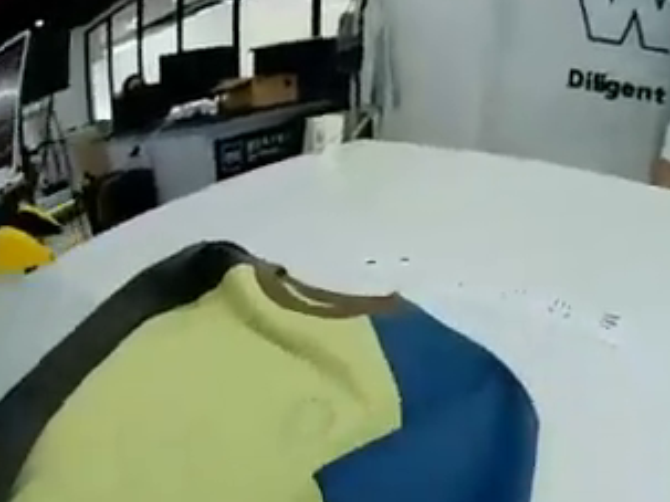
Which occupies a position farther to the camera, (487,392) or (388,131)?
(388,131)

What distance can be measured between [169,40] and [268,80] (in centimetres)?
345.9

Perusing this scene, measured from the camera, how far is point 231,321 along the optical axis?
381 mm

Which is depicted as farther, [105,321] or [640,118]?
[640,118]

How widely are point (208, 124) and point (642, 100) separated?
85.98 inches

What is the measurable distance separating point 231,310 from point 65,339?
0.151m

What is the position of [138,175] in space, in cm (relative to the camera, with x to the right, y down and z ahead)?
(-114.0, -47.1, 251.1)

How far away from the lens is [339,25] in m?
2.561

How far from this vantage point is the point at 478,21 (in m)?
2.242

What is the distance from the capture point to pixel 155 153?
8.051ft

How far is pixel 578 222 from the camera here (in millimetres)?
553

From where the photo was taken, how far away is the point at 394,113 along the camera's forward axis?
2.689 m

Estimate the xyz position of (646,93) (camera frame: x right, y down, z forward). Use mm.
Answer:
(1543, -932, 1981)

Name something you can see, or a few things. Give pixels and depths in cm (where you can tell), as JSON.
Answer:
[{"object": "black sleeve", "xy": [34, 432]}, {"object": "blue panel", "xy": [430, 467], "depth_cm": 19.0}, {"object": "brown collar", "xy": [308, 297], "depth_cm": 39.5}]

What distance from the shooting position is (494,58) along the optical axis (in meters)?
2.346

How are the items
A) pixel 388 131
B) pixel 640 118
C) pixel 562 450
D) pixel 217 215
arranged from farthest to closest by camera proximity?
pixel 388 131 → pixel 640 118 → pixel 217 215 → pixel 562 450

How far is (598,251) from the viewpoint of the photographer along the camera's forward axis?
0.466 m

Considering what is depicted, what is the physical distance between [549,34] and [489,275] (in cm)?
240.5
